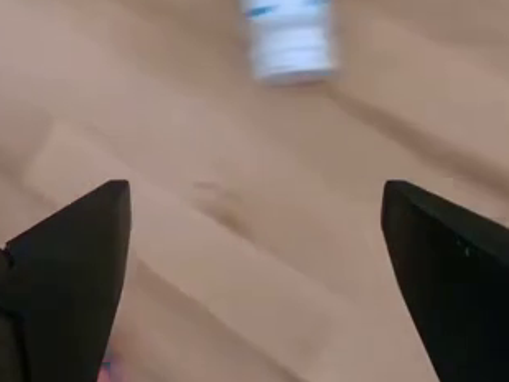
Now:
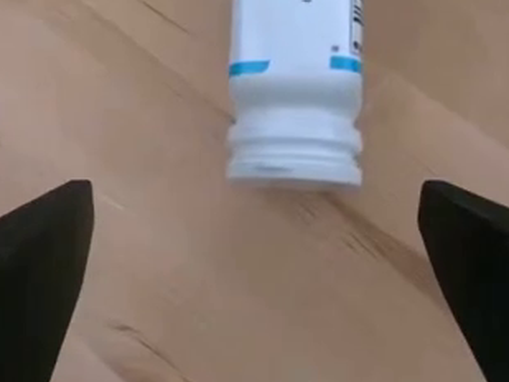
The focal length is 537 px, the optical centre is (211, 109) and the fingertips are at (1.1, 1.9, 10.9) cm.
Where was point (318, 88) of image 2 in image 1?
[303, 16]
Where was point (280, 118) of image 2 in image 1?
[284, 37]
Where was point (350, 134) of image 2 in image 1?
[326, 40]
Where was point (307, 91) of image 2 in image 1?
[296, 19]
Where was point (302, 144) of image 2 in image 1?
[299, 50]
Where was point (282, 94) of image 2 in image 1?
[282, 23]
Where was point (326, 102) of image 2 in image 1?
[309, 23]
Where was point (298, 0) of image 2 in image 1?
out of view
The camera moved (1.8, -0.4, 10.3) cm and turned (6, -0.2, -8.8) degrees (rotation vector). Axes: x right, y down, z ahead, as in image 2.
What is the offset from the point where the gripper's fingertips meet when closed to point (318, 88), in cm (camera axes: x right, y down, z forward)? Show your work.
Match in image 1: (303, 16)
Lens distortion: small
Without the rotation = (303, 16) rotated by (-6, 0.2, 8.8) degrees = (313, 88)
Disparity in x = 313 − 318 = -5 px, too small to triangulate
Estimated depth ≈ 13.9 cm
Right of the camera = (x − centre x) × depth ÷ focal length = (318 − 211) × 13.9 ÷ 537 = 2.8 cm
Down from the camera = (y − centre y) × depth ÷ focal length = (88 − 109) × 13.9 ÷ 537 = -0.5 cm
From the fingertips = (right, down, depth) − fingertips = (2.8, -0.5, 13.9) − (1.1, 1.9, 10.9) = (1.7, -2.4, 3.0) cm
Between the fingers? no
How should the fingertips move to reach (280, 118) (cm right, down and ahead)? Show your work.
Match in image 1: (284, 37)
Lens distortion: small
Without the rotation = (284, 37) rotated by (-6, 0.2, 8.8) degrees = (291, 105)
Disparity in y = 105 − 118 = -13 px
Pixels from centre = 105 − 109 = -4 px
Depth = (focal length × move down − pixels from centre × move ahead) ÷ disparity = (537 × (-0.4) − (-4) × 10.3) ÷ (-13) = (-214.8 − (-41.2)) ÷ (-13) = -173.6 ÷ (-13) = 13.4 cm
Right of the camera = (x − centre x) × depth ÷ focal length = (280 − 211) × 13.4 ÷ 537 = 1.7 cm
Down from the camera = (y − centre y) × depth ÷ focal length = (118 − 109) × 13.4 ÷ 537 = 0.2 cm
From the fingertips = (right, down, depth) − fingertips = (1.7, 0.2, 13.4) − (1.1, 1.9, 10.9) = (0.6, -1.7, 2.5) cm
Between the fingers? no
